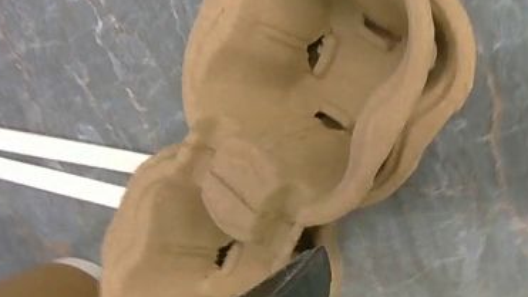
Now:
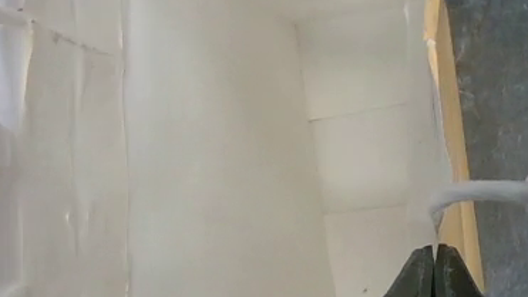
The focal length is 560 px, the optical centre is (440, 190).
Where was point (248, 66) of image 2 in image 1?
out of view
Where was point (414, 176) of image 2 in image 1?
out of view
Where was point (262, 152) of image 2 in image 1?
out of view
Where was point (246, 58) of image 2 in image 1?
out of view
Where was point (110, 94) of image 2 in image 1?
out of view
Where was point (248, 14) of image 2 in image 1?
out of view
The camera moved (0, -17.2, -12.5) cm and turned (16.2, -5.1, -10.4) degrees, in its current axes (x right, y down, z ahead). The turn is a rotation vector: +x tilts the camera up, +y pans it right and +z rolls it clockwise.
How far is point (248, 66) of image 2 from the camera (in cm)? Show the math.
Same point in image 1: out of view, so can't triangulate
Depth by eye ≈ 31.5 cm
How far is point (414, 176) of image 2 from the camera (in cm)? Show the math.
Same point in image 1: out of view, so can't triangulate
Depth by eye ≈ 37.8 cm
